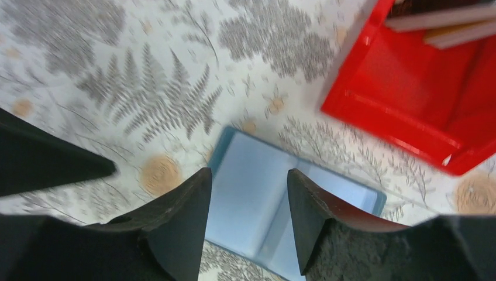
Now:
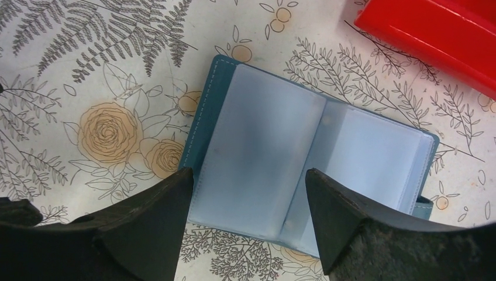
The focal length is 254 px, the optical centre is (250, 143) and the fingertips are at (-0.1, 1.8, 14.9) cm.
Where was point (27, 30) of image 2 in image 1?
[123, 111]
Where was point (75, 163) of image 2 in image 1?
[136, 193]
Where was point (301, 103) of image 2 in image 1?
[278, 160]
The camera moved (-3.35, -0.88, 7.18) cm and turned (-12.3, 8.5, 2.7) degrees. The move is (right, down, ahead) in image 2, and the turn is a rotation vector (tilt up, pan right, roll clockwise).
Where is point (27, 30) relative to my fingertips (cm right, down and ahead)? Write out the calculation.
Match in image 1: (123, 111)
Lens distortion: small
Without the rotation = (123, 111) rotated by (12.3, -8.5, -2.7) degrees = (60, 55)
Parallax in x = 60 − 27 = 33 px
Pixels from centre = 60 − 250 = -190 px
Depth = (focal length × move right − pixels from centre × move ahead) / parallax = (254 × (-3.35) − (-190) × 7.18) / 33 = (-850.9 − (-1364.2)) / 33 = 513.3 / 33 = 15.6 cm
Right of the camera ≈ -13.9 cm
Down from the camera ≈ -7.0 cm
Offset = (right, down, depth) − fingertips = (-13.9, -7.0, 15.6) − (-0.1, 1.8, 14.9) = (-13.8, -8.8, 0.7) cm
Between the fingers? no
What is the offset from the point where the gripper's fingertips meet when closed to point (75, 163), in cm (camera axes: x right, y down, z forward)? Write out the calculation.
Match in image 1: (136, 193)
Lens distortion: small
Without the rotation = (136, 193) rotated by (12.3, -8.5, -2.7) degrees = (92, 146)
Parallax in x = 92 − 75 = 17 px
Pixels from centre = 92 − 250 = -158 px
Depth = (focal length × move right − pixels from centre × move ahead) / parallax = (254 × (-3.35) − (-158) × 7.18) / 17 = (-850.9 − (-1134.44)) / 17 = 283.54 / 17 = 16.7 cm
Right of the camera ≈ -11.7 cm
Down from the camera ≈ 1.3 cm
Offset = (right, down, depth) − fingertips = (-11.7, 1.3, 16.7) − (-0.1, 1.8, 14.9) = (-11.6, -0.5, 1.8) cm
Between the fingers? no
